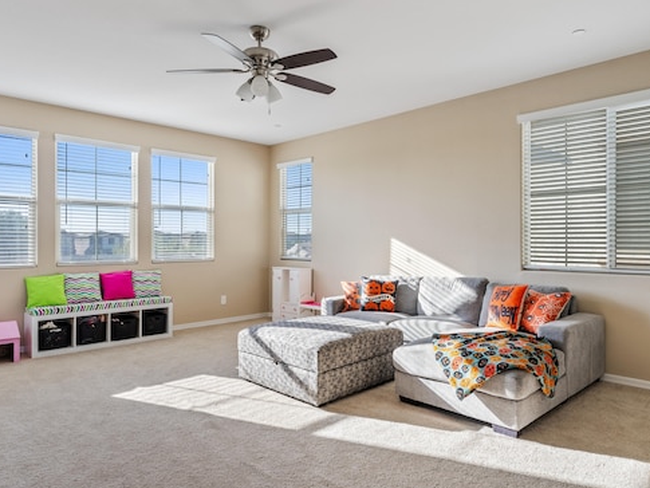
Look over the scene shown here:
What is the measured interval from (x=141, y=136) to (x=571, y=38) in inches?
207

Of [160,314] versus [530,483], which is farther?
[160,314]

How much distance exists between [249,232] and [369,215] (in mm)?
2305

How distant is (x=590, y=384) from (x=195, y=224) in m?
5.49

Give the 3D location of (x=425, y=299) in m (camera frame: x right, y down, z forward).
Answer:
(1.11, 0.61, 5.00)

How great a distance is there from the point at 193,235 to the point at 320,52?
14.3 ft

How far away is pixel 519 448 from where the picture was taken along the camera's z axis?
8.86 ft

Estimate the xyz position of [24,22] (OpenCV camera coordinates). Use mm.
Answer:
(-2216, -1639, 3585)

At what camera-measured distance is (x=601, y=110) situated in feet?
13.6

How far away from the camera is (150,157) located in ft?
21.4

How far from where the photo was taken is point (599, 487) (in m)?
2.25

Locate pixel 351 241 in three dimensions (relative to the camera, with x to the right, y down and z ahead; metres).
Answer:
(0.38, -0.03, 6.48)

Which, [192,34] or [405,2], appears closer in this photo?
[405,2]

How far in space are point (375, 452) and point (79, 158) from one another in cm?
518

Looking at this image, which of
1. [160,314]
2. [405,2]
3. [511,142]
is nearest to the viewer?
[405,2]

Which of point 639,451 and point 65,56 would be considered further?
point 65,56

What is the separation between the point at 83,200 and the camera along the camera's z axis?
5.96 meters

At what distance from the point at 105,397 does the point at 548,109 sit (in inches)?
187

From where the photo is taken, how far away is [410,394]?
3.45 metres

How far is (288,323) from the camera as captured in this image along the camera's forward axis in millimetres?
4367

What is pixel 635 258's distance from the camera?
392cm

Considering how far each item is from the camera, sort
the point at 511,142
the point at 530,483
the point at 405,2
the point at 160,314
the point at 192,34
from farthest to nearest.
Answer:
the point at 160,314 → the point at 511,142 → the point at 192,34 → the point at 405,2 → the point at 530,483

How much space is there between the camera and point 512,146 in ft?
15.5
